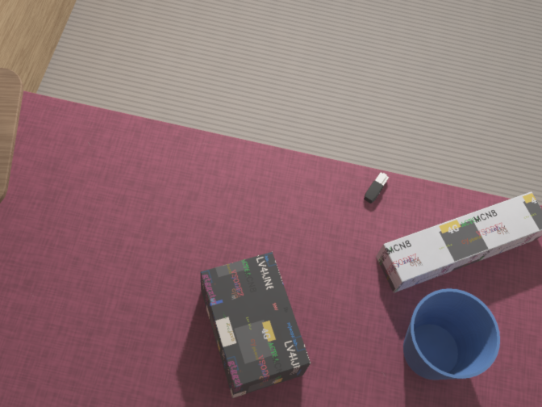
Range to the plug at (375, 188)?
I'd estimate 82 centimeters.
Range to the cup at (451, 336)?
I'd estimate 76 centimeters.
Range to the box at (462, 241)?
I'd estimate 77 centimeters.
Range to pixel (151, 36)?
I'd estimate 185 centimeters.
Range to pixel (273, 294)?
I'd estimate 70 centimeters.
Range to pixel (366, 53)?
I'd estimate 188 centimeters.
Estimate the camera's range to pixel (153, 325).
74 centimeters, roughly.
